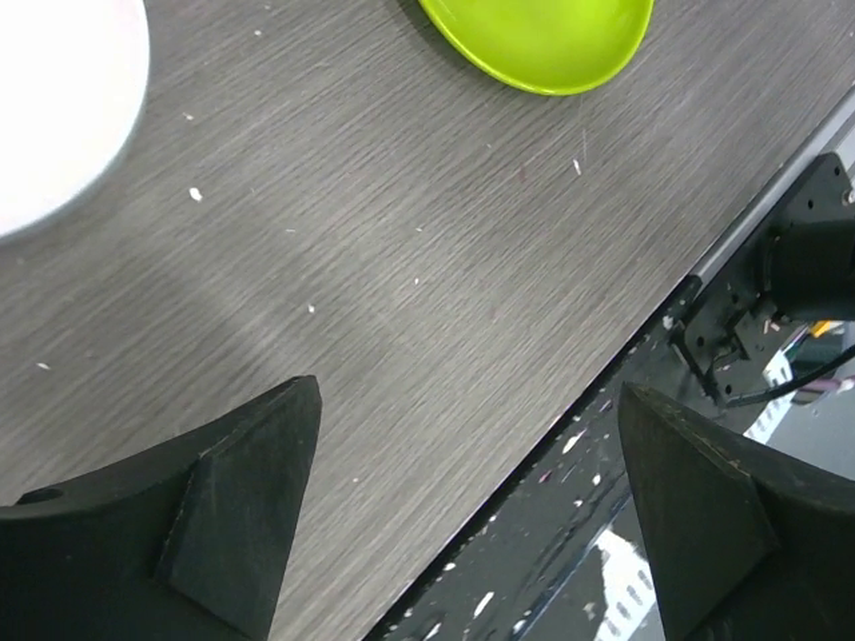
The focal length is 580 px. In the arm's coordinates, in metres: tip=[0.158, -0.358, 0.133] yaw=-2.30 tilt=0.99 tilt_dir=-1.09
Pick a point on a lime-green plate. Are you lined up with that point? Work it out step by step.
Lime-green plate: at (553, 47)
Spot straight below the gripper: (340, 371)
Offset right in the image ≈ 0.104 m
Offset up in the image ≈ 0.163 m
Image right, in the arm's axes = (cos(yaw), sin(yaw)) = (cos(-2.30), sin(-2.30)) = (-0.666, -0.746)
Image up, in the arm's axes = (-sin(yaw), cos(yaw)) = (0.746, -0.666)
Move = offset right * image right + offset up * image up = 0.104 * (-0.666, -0.746) + 0.163 * (0.746, -0.666) = (0.052, -0.186) m
Goal = tip + move = (0.158, -0.358) + (0.052, -0.186) = (0.210, -0.544) m
Length of the move = sqrt(0.052^2 + (-0.186)^2) = 0.193 m
Lined up (within 0.02 m)? 0.193 >= 0.02, so no
